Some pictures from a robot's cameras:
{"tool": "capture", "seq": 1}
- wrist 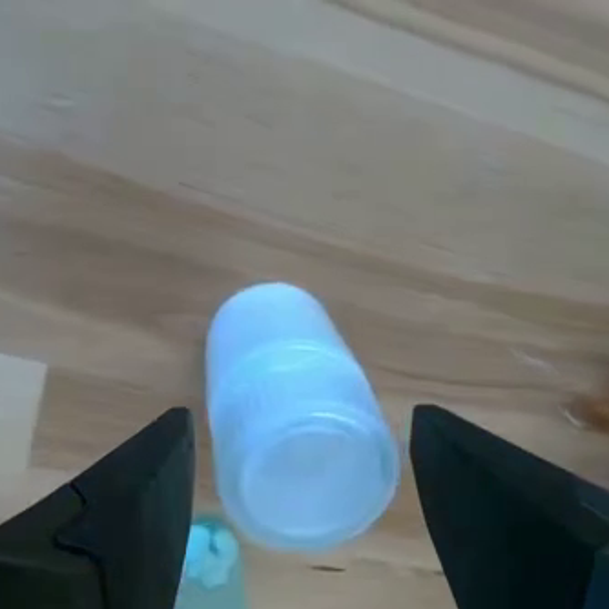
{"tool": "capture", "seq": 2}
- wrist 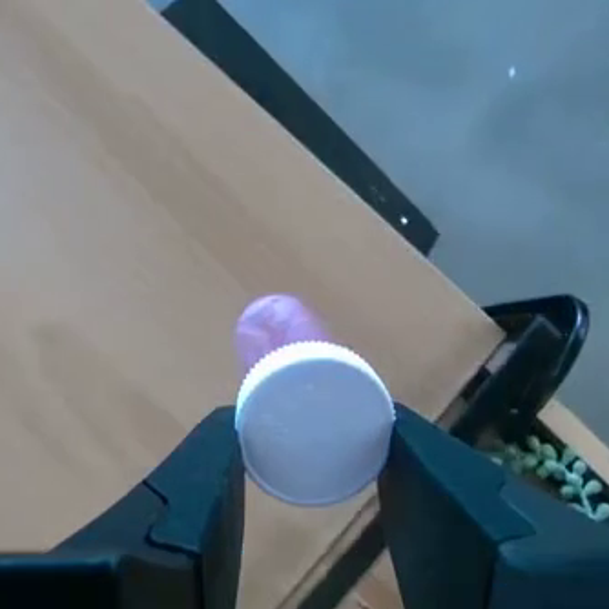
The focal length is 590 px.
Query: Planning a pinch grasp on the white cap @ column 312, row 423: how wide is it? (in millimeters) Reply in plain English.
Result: Width-wise, the white cap @ column 312, row 423 comes in at 26 millimeters.
